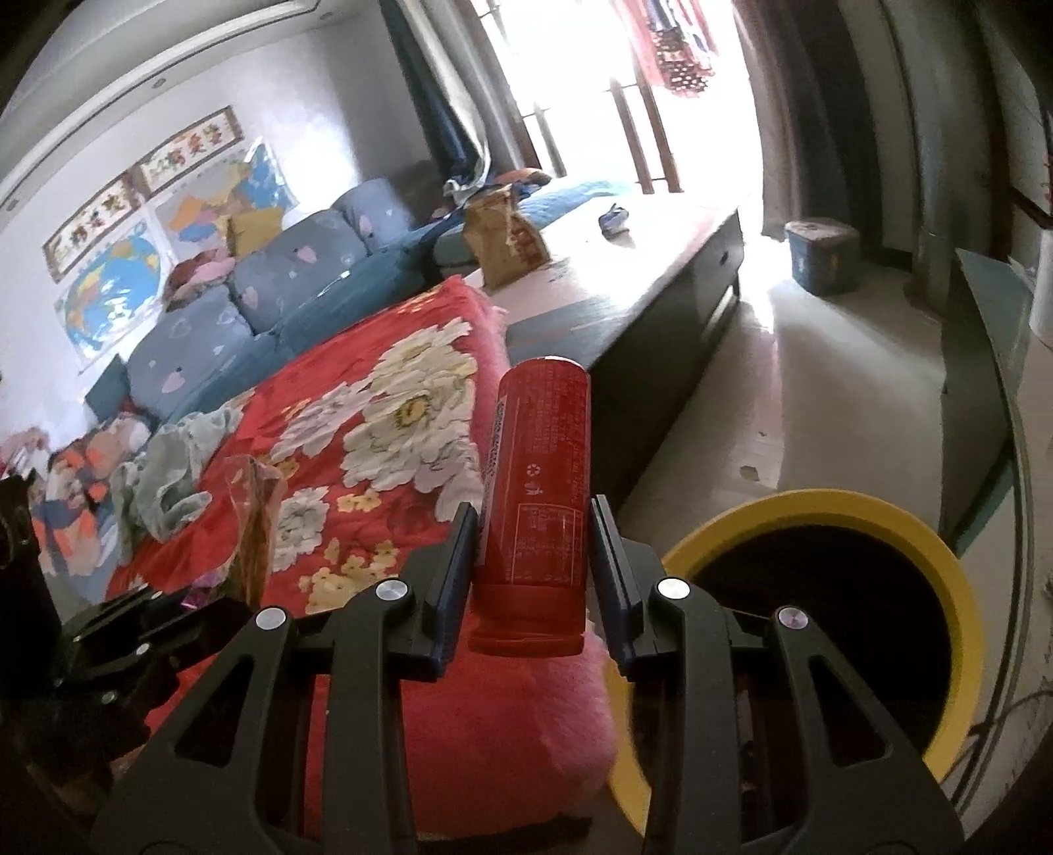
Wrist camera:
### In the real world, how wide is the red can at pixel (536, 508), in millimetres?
29 millimetres.

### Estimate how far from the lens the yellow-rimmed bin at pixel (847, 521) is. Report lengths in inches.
8.7 inches.

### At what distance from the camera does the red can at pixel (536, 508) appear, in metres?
0.107 metres.

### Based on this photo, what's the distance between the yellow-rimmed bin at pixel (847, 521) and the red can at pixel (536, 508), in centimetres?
26.2 centimetres.

